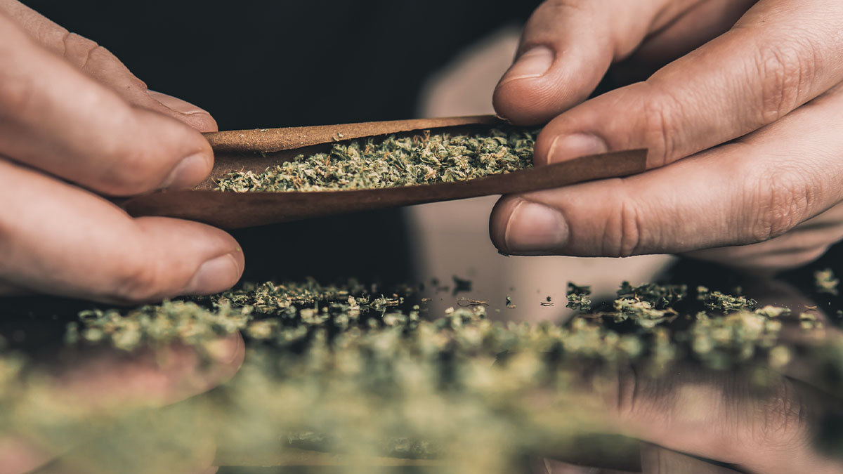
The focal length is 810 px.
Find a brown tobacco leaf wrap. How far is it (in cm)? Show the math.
Pixel: (350, 200)
Edges: (126, 204), (645, 158)
Size in the image = √((645 − 126)² + (204 − 158)²) = 521 px
Real size ≈ 10.3 cm
Distance from the camera = focal length × real size ÷ size in the image = 810 × 10.3 ÷ 521 = 16.0 cm
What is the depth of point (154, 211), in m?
0.16
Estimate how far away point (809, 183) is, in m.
0.17
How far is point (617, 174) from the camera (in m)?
0.16
